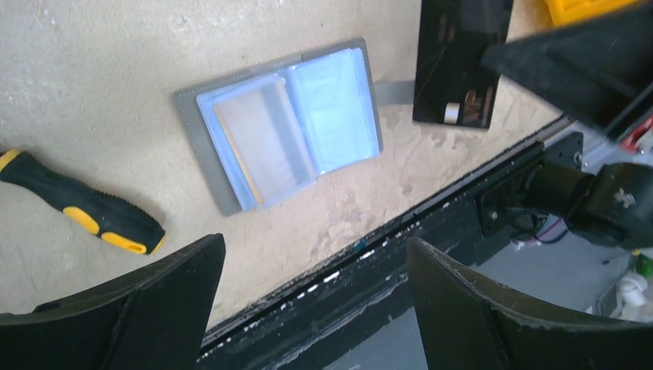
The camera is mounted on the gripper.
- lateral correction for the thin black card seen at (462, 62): Right
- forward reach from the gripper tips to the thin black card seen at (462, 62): 120 mm
